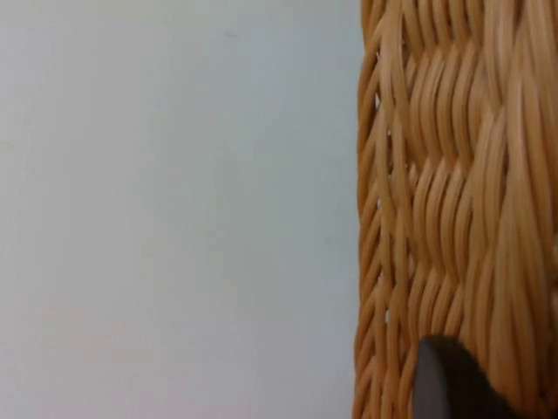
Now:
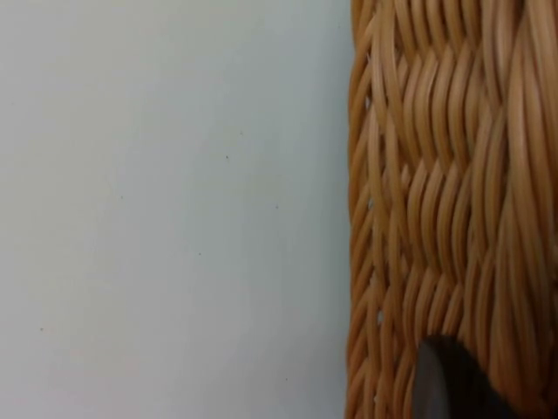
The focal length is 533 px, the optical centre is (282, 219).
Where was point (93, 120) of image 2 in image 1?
out of view
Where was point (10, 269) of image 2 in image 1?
out of view
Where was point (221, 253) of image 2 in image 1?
[6, 270]
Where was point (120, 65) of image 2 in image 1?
out of view
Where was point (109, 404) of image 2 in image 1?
out of view
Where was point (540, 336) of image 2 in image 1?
on the gripper
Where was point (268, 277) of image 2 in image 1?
[79, 294]
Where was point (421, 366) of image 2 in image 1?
on the gripper
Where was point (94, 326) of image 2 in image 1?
out of view
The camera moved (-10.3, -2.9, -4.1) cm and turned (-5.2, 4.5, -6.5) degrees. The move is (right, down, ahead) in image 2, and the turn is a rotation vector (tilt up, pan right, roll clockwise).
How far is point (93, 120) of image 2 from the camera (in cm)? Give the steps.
Same point in image 1: out of view, so can't triangulate
Depth ≈ 21.7 cm
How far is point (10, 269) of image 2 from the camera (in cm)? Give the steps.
Same point in image 1: out of view, so can't triangulate
Depth ≈ 20.4 cm
